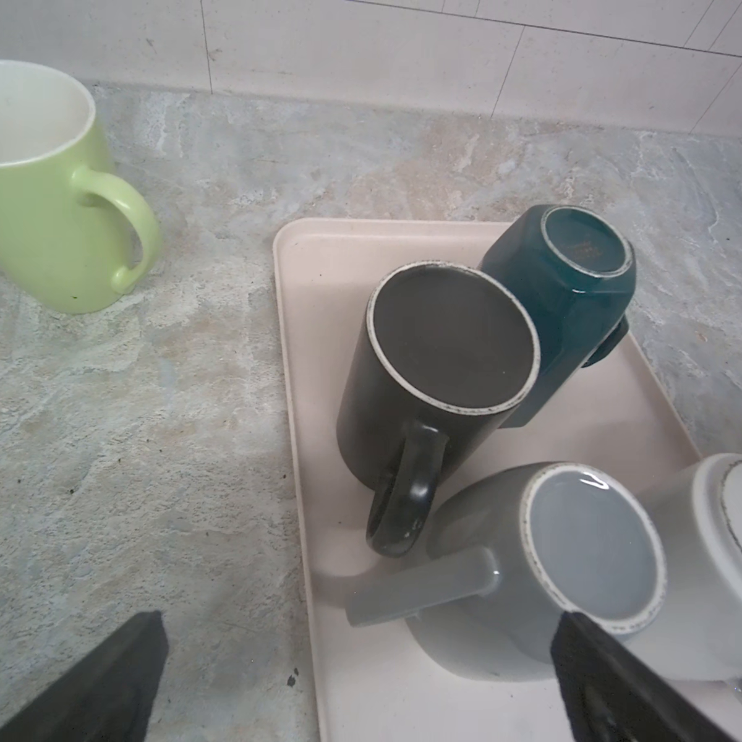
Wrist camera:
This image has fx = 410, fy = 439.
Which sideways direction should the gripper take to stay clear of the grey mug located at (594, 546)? Left.
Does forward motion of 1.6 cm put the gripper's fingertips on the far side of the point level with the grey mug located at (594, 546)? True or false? False.
